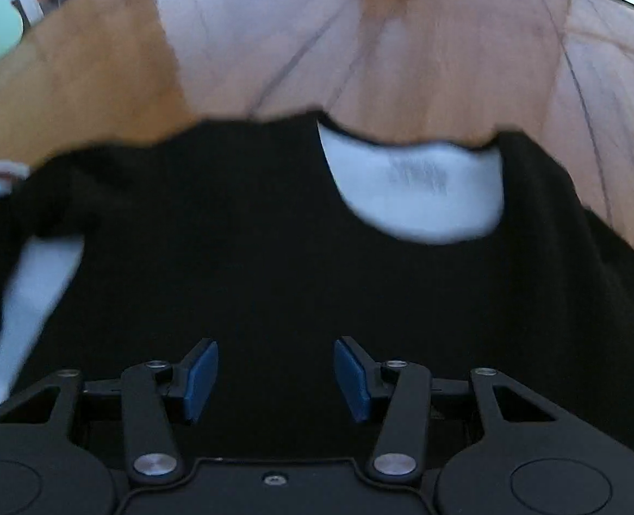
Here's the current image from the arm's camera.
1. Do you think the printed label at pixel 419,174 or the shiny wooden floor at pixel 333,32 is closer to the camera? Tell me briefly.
The printed label is closer.
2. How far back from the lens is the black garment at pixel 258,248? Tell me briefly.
The depth is 26.1 centimetres.
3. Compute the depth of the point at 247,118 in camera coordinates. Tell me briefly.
Roughly 34.8 centimetres.
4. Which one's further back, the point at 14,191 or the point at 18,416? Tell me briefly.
It's the point at 14,191.
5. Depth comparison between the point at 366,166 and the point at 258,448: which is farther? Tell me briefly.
The point at 366,166, I'd say.
